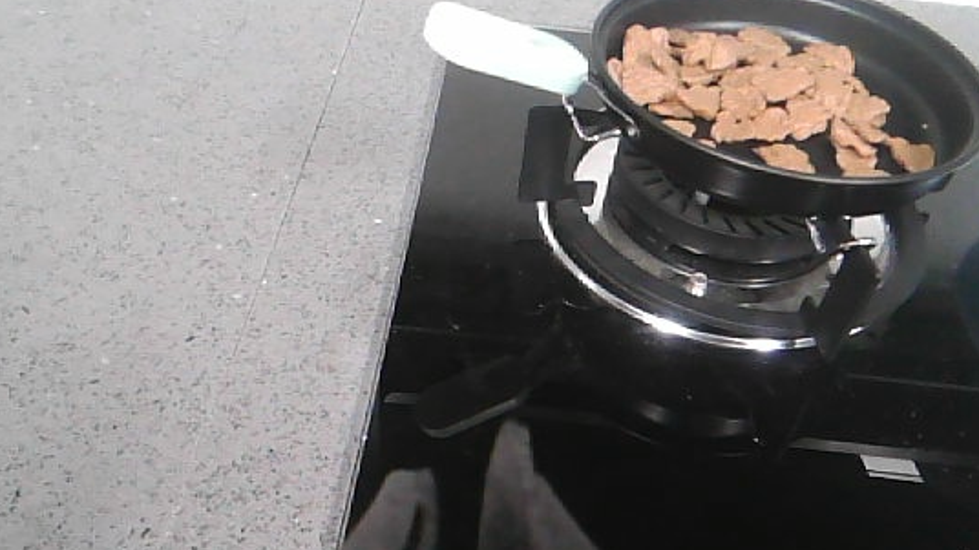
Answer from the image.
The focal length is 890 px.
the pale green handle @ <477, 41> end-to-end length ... 6 cm
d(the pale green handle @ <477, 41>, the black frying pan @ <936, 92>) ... 22 cm
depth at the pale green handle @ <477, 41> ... 31 cm
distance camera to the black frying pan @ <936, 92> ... 39 cm
